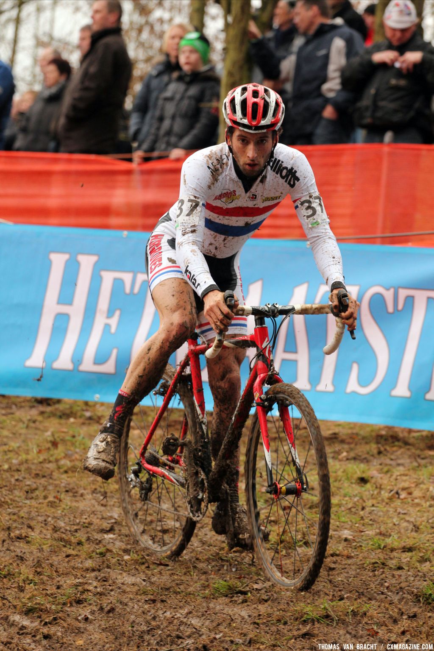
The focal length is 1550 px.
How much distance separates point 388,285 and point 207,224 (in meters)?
4.86

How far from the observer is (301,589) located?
7844mm

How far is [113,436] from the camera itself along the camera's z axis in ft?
28.6

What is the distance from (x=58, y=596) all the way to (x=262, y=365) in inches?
63.5

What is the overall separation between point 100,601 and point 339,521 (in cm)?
307

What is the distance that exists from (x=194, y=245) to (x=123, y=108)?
39.7 feet

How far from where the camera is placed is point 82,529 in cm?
1028

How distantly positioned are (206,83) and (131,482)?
920 centimetres

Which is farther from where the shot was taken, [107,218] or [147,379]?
[107,218]

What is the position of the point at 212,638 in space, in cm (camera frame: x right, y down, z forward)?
(-2, 146, 724)

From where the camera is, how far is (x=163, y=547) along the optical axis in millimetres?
9734

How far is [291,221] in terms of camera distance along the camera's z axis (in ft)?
53.4

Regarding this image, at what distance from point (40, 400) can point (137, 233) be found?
2515 mm

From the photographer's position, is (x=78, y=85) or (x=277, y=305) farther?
(x=78, y=85)

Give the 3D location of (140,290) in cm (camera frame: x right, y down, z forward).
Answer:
(-74, -33, 1499)

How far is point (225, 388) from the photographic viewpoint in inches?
368

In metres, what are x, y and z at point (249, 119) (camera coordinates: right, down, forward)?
(0.17, -1.08, 8.12)

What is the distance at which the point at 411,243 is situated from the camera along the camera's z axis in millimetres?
14492

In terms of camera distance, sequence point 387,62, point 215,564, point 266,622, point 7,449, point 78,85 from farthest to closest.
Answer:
point 78,85, point 387,62, point 7,449, point 215,564, point 266,622

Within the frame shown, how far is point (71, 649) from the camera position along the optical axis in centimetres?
701

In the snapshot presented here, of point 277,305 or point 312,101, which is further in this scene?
point 312,101

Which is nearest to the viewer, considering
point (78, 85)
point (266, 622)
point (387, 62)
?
point (266, 622)

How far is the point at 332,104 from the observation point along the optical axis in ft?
55.7
